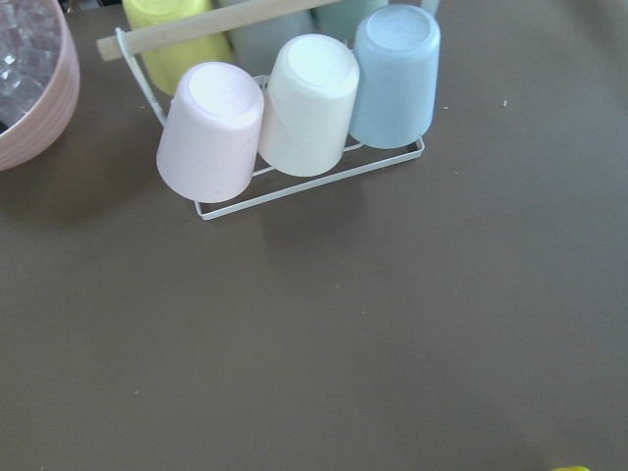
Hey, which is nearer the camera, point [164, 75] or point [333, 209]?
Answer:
Point [164, 75]
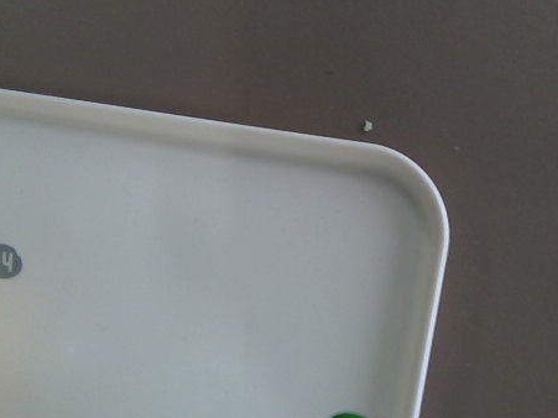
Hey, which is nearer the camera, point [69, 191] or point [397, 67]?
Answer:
Point [397, 67]
